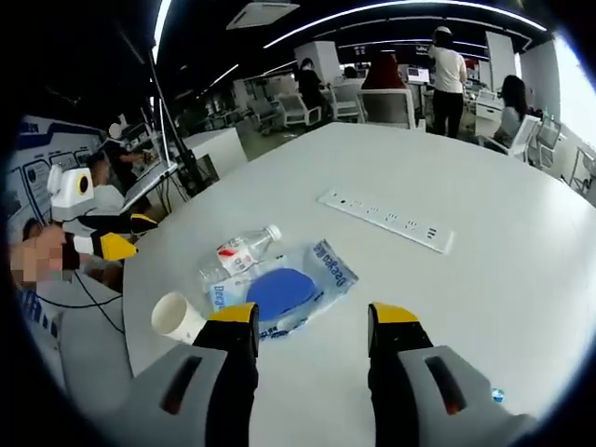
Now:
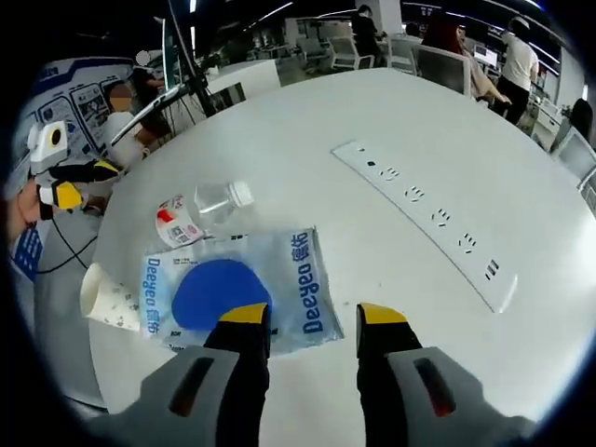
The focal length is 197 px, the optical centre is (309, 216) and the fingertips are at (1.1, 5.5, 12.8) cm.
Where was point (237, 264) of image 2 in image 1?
[287, 270]
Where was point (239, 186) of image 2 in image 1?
[273, 228]
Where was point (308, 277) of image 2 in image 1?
[330, 261]
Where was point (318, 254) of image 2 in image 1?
[331, 250]
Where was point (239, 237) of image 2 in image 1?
[281, 257]
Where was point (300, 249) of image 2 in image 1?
[320, 251]
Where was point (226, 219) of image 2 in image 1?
[267, 249]
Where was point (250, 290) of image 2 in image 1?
[299, 282]
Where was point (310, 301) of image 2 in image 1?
[335, 271]
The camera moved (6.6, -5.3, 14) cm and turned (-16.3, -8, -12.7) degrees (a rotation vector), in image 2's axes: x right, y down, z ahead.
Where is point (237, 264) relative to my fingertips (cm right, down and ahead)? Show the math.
In image 1: (287, 270)
Lens distortion: small
Without the rotation = (287, 270) rotated by (16.3, 8, 12.7) degrees = (310, 210)
Shift in x = 310 − 237 = 73 px
Pixels from centre = 310 − 309 = 1 px
Depth = (focal length × move right − pixels from centre × move ahead) ÷ shift = (197 × 6.6 − 1 × 14) ÷ 73 = (1300.2 − 14) ÷ 73 = 1286.2 ÷ 73 = 17.6 cm
Right of the camera ≈ -6.9 cm
Down from the camera ≈ 4.7 cm
Offset = (right, down, depth) − fingertips = (-6.9, 4.7, 17.6) − (1.1, 5.5, 12.8) = (-8.0, -0.8, 4.8) cm
Is that point where the fingertips would close? no
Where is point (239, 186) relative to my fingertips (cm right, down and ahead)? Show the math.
In image 1: (273, 228)
Lens distortion: small
Without the rotation = (273, 228) rotated by (16.3, 8, 12.7) degrees = (305, 166)
Shift in x = 305 − 239 = 66 px
Pixels from centre = 305 − 309 = -4 px
Depth = (focal length × move right − pixels from centre × move ahead) ÷ shift = (197 × 6.6 − (-4) × 14) ÷ 66 = (1300.2 − (-56)) ÷ 66 = 1356.2 ÷ 66 = 20.5 cm
Right of the camera ≈ -7.7 cm
Down from the camera ≈ -3.3 cm
Offset = (right, down, depth) − fingertips = (-7.7, -3.3, 20.5) − (1.1, 5.5, 12.8) = (-8.8, -8.8, 7.7) cm
Is that point where the fingertips would close? no
